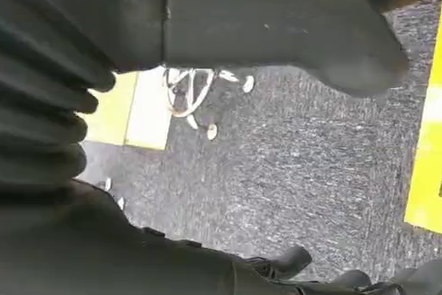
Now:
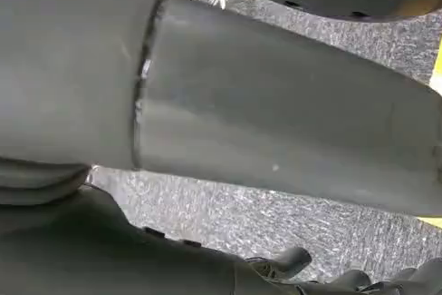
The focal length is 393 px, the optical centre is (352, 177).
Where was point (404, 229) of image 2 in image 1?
[414, 241]
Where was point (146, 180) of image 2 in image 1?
[149, 216]
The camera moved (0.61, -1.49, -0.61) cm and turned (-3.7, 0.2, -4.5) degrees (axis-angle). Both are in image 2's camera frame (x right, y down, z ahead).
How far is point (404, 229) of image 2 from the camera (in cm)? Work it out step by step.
Match in image 1: (414, 241)
Lens distortion: small
Without the rotation = (414, 241) rotated by (3.7, -0.2, 4.5) degrees = (408, 220)
Parallax in y = 220 - 229 = -9 px, too small to triangulate
Depth by eye ≈ 61.3 cm
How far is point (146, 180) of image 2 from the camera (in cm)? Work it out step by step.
Match in image 1: (149, 216)
Lens distortion: small
Without the rotation = (149, 216) rotated by (3.7, -0.2, 4.5) degrees = (146, 175)
Parallax in y = 175 - 180 = -5 px, too small to triangulate
Depth by eye ≈ 116.7 cm
